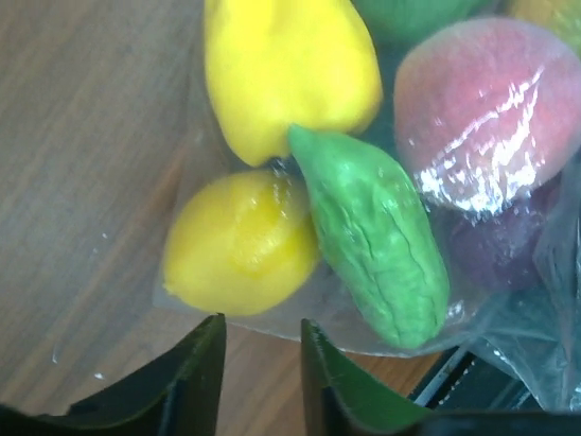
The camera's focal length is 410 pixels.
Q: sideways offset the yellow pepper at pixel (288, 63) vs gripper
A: right 1.0cm
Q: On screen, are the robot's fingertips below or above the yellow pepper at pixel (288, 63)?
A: below
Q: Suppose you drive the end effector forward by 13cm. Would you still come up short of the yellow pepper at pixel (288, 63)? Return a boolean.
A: false
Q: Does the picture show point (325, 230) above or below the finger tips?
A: above
